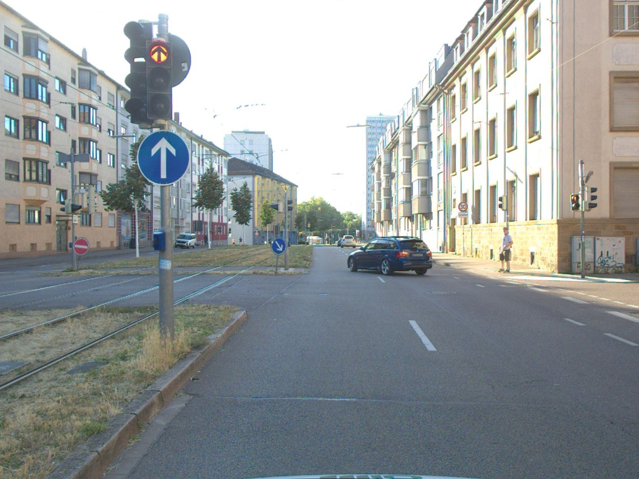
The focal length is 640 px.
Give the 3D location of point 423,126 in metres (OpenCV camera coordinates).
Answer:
(8.68, -9.00, 53.50)

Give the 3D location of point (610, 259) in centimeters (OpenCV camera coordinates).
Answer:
(1116, 72, 2443)

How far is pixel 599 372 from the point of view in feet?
23.9

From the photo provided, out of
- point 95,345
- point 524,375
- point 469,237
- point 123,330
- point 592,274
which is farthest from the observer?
point 469,237

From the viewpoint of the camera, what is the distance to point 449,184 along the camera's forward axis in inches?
1779

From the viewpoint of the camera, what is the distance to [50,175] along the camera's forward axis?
49458 millimetres

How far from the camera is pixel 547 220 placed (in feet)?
85.0

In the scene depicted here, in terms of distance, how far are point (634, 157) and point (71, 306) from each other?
21.4m

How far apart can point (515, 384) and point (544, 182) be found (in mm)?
21459

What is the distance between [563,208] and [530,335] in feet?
54.2

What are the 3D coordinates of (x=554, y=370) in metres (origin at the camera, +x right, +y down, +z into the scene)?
(2.71, 1.44, 7.36)

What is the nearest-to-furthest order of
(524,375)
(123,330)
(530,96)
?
(524,375), (123,330), (530,96)

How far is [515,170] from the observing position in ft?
100

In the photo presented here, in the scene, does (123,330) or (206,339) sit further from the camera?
(123,330)

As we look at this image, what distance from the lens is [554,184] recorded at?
2547 cm

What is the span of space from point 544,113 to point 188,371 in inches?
911

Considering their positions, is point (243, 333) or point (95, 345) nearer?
point (95, 345)

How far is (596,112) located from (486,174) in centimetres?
1076

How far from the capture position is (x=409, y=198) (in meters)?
63.2

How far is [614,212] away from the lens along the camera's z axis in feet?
82.1

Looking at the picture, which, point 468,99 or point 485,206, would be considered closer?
point 485,206

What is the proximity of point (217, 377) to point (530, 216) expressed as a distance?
24.0m

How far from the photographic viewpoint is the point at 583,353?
27.5ft
